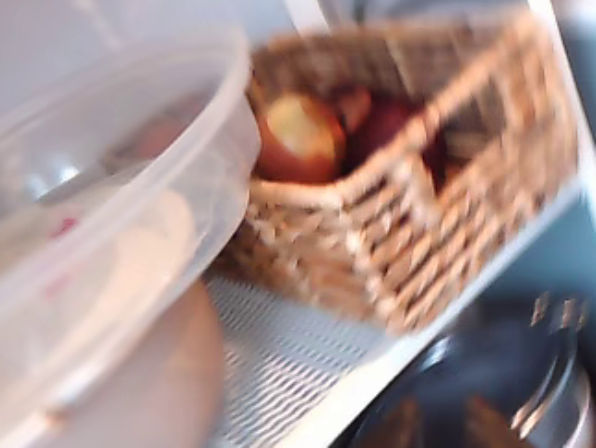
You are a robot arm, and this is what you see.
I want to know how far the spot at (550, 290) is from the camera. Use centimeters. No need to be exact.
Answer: 72 centimeters
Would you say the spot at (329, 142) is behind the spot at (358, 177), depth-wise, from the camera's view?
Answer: yes
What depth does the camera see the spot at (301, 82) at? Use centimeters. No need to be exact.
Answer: 71 centimeters
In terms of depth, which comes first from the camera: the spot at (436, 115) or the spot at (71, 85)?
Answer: the spot at (436, 115)
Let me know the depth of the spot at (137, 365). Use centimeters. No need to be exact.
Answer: 39 centimeters
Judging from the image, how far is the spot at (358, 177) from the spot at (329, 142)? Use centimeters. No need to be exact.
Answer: 16 centimeters
